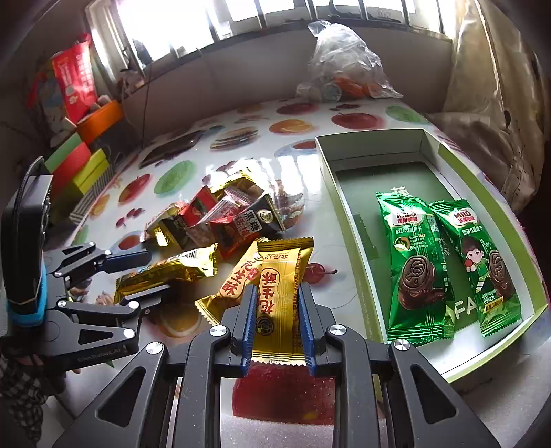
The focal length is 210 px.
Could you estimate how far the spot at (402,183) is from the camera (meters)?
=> Looks like 0.190 meters.
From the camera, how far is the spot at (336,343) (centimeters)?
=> It's roughly 7.2 centimeters from the lens.
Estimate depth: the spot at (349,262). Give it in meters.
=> I'd say 0.155 meters.
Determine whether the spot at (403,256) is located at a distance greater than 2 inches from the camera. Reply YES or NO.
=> YES
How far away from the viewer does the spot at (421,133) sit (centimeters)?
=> I'd estimate 19.8 centimeters.
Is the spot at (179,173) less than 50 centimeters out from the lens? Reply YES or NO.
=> YES
